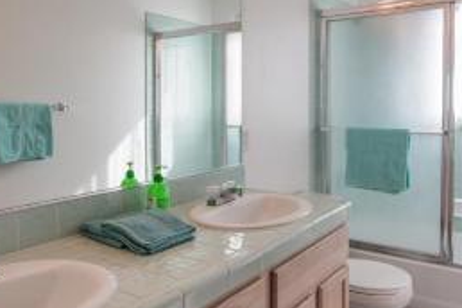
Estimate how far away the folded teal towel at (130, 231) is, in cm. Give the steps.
Opposite edges: (92, 239), (189, 223)
Physical span ≈ 27.8 cm
Apparent span = √((189 - 92)² + (239 - 223)²) = 98 px
Focal length ≈ 420 px
Depth = focal length · physical span / apparent span = 420 · 27.8 / 98 = 119.1 cm
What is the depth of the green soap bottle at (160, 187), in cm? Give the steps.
Opposite edges: (159, 165), (159, 208)
Physical span ≈ 15.7 cm
Apparent span = 208 - 165 = 43 px
Depth = focal length · physical span / apparent span = 420 · 15.7 / 43 = 153.3 cm
